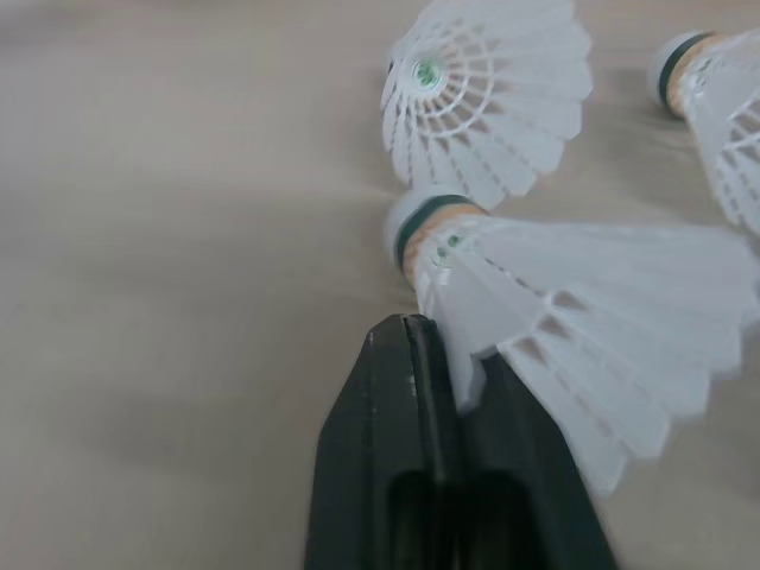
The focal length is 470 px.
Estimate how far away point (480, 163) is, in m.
0.160
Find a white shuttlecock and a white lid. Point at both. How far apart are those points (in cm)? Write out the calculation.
White shuttlecock: pixel (489, 82), depth ≈ 16.3 cm
White lid: pixel (663, 54), depth ≈ 17.1 cm
Gap across the image ≈ 6.8 cm
Depth gap = 17.1 - 16.3 = 0.8 cm
Distance = sqrt(gap across the image^2 + depth gap^2) = sqrt(6.8^2 + 0.8^2) = 6.8 cm
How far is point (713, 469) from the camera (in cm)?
9.6
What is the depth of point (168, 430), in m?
0.115
